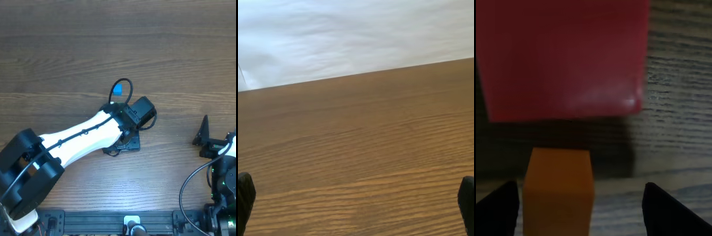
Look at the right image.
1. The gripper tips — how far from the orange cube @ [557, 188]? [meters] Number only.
0.021
